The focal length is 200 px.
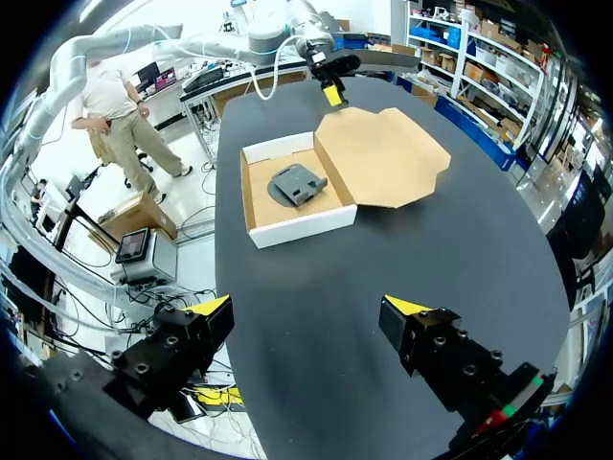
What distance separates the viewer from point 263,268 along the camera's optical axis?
0.254 m

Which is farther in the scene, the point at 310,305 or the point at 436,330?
the point at 310,305

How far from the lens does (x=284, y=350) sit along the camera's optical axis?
0.197 metres

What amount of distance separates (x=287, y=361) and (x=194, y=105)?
11.062 feet

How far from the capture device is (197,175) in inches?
61.85

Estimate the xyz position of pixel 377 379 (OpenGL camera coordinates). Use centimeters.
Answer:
(7.7, -16.6, -16.9)

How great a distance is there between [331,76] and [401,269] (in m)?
0.421

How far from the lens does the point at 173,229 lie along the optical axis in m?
1.191

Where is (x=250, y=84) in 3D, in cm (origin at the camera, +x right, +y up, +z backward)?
(-43.1, 107.5, -116.1)

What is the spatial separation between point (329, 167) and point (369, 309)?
0.736 feet

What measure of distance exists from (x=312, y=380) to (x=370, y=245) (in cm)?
18.4

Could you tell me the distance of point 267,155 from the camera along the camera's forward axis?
359 millimetres

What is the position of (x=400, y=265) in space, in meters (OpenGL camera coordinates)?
(0.120, -0.046, -0.241)

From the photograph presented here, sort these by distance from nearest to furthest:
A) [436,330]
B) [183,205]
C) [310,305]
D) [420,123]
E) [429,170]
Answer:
[436,330]
[310,305]
[429,170]
[420,123]
[183,205]

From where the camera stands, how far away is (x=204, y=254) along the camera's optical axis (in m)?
1.042

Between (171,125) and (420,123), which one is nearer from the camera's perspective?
(420,123)

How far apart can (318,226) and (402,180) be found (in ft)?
0.450

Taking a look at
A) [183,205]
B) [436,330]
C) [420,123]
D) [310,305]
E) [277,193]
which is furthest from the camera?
[183,205]

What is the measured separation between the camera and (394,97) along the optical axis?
0.553 meters

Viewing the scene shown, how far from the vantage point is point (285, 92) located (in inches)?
23.71

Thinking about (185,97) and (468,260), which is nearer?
(468,260)

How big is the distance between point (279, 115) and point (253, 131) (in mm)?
98

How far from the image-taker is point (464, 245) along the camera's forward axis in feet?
0.806
